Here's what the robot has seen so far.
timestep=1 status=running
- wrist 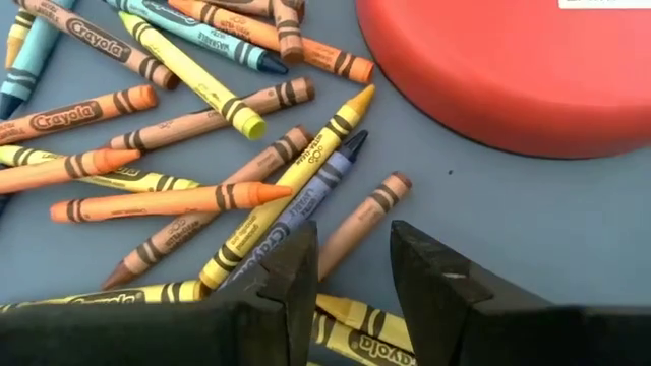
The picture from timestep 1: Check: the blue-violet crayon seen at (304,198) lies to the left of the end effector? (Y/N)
Y

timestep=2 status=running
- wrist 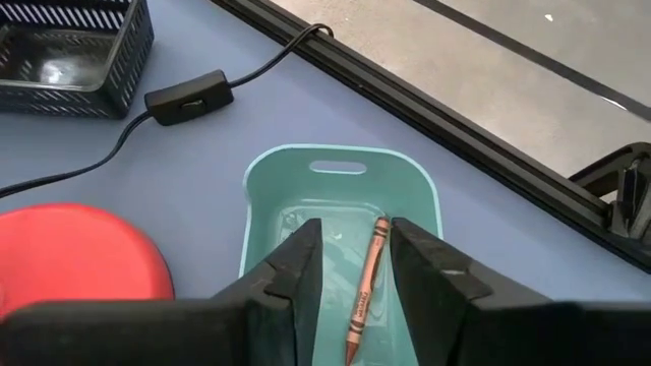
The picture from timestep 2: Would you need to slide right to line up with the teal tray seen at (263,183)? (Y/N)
N

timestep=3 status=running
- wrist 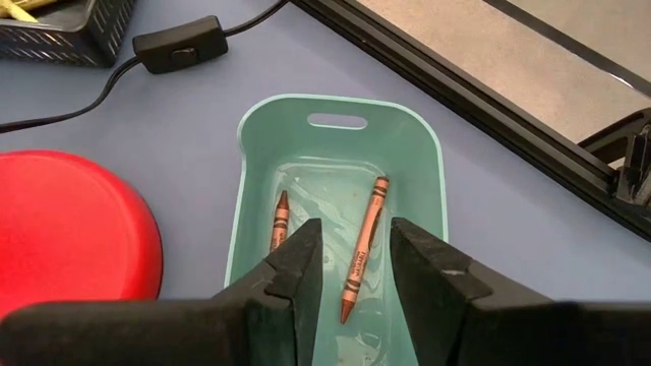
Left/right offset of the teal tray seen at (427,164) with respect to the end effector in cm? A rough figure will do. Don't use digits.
Four centimetres to the right

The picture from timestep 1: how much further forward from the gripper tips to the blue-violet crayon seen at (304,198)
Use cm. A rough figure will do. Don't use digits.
One centimetre

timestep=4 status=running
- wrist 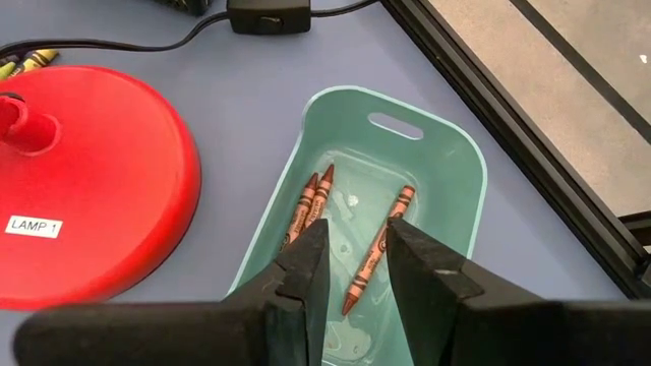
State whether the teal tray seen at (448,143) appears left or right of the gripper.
Right

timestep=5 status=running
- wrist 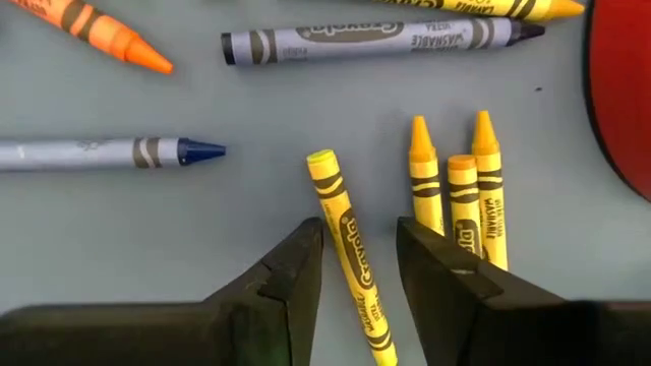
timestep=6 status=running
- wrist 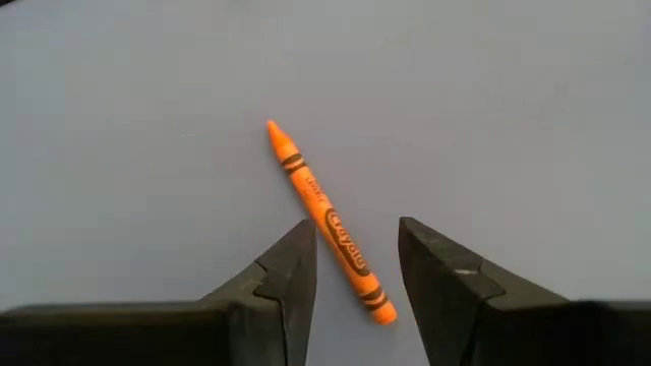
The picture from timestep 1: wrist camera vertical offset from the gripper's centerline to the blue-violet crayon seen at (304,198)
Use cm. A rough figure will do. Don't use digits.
One centimetre up

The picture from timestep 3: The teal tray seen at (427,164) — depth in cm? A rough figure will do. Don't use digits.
Eighteen centimetres

